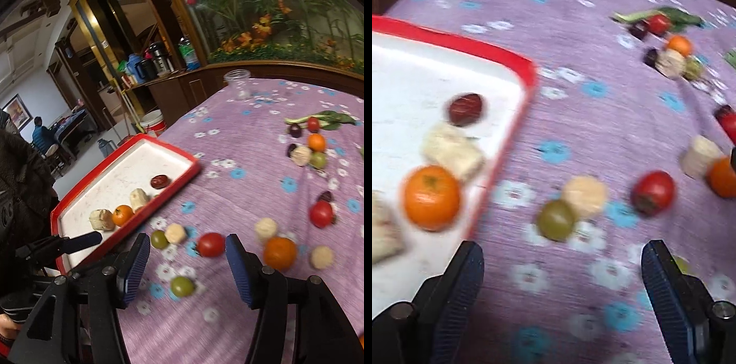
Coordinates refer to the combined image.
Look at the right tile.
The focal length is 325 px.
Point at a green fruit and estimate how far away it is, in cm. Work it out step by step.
Position in the image: (557, 220)
Edge pixels: (544, 238), (568, 204)
Apparent size = sqrt((568 - 544)^2 + (238 - 204)^2) = 42 px
Actual size: about 2.4 cm
Depth = focal length * actual size / apparent size = 325 * 2.4 / 42 = 18.6 cm
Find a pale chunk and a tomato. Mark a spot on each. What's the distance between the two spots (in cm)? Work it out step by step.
Pale chunk: pixel (585, 194), depth: about 19.7 cm
Tomato: pixel (653, 192), depth: about 20.3 cm
Offset across the image: about 4.5 cm
Depth offset = 20.3 - 19.7 = 0.6 cm
Distance = sqrt(offset across the image^2 + depth offset^2) = sqrt(4.5^2 + 0.6^2) = 4.5 cm
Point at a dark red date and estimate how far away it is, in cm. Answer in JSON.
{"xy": [465, 109], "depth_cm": 21.7}
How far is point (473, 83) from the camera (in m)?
0.263
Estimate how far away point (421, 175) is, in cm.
15.7
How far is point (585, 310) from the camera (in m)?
0.165
